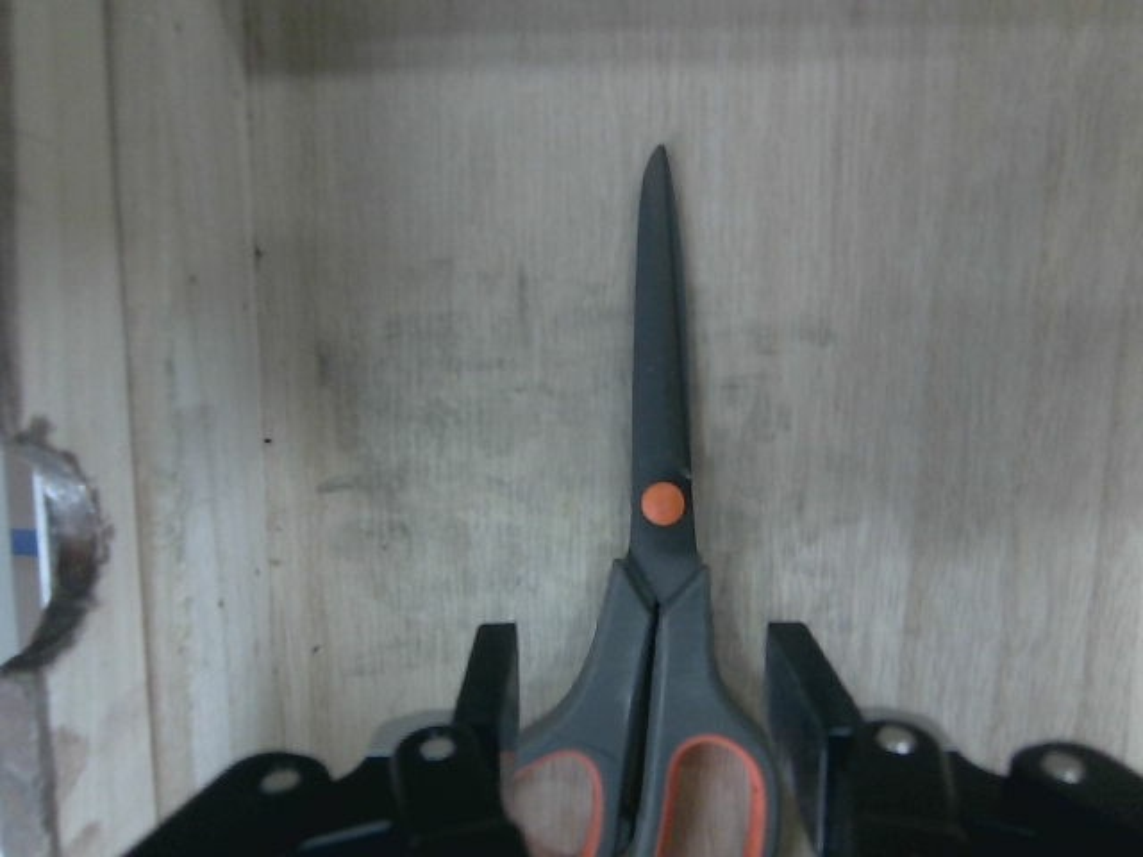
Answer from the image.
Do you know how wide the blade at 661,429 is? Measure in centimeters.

1.2 cm

